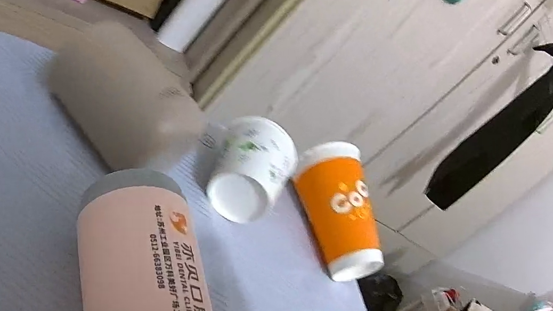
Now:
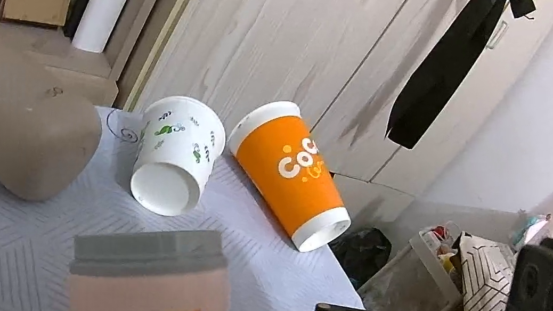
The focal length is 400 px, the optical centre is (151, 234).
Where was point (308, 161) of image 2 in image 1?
[358, 202]
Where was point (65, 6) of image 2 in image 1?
[158, 0]
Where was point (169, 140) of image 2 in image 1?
[252, 156]
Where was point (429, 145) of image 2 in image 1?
[458, 211]
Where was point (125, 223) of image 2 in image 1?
[199, 220]
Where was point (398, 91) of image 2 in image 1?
[444, 154]
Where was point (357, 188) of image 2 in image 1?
[385, 235]
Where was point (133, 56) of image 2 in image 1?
[212, 64]
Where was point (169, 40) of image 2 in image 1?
[251, 58]
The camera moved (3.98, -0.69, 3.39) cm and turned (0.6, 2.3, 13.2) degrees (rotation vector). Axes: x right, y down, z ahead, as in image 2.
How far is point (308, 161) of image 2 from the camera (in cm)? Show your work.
In image 1: (358, 202)
Lens distortion: too large to triangulate
Depth ≈ 34.7 cm
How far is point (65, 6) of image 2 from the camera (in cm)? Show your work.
In image 1: (158, 0)
Lens distortion: too large to triangulate
Depth ≈ 61.0 cm
